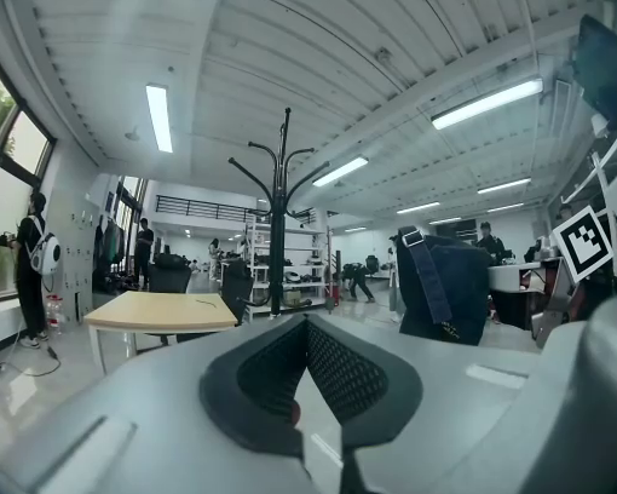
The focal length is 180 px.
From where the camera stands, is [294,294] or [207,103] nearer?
[207,103]

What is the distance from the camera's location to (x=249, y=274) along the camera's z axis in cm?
166.9

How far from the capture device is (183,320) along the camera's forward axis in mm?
1057

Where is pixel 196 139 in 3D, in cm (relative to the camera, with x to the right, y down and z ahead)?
(-168.7, -157.3, 217.4)

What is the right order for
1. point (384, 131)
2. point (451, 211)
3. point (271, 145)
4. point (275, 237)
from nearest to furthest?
1. point (275, 237)
2. point (384, 131)
3. point (271, 145)
4. point (451, 211)

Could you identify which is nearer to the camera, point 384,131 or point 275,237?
point 275,237

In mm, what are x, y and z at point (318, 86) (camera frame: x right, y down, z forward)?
(115, -1617, 1433)

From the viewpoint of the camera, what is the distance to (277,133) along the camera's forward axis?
7.252ft

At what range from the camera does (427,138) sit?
2.13 metres

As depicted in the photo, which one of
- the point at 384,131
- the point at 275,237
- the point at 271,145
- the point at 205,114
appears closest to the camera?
the point at 275,237

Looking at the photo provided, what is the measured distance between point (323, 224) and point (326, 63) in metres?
3.86

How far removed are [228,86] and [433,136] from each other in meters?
2.77

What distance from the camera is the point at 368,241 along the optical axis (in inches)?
214.55

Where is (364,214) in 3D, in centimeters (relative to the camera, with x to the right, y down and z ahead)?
(165.3, -92.3, 514.5)

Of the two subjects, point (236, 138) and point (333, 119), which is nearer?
point (333, 119)

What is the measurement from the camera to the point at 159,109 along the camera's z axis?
3.653ft

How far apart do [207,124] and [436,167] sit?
3.93 metres

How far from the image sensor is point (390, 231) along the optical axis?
5095 millimetres

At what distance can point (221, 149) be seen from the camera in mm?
2498

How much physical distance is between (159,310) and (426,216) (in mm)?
7006

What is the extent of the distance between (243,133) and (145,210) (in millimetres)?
5562

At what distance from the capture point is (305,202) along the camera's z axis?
4.68 metres

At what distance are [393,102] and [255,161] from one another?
2.39 meters
